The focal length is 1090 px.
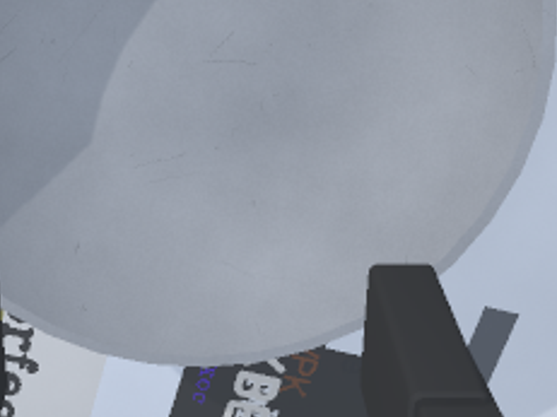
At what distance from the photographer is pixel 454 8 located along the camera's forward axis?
0.835 feet

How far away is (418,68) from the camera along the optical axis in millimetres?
265

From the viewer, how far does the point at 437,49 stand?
26.1cm

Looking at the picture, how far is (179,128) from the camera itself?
274mm

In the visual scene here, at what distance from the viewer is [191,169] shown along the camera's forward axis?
10.97 inches

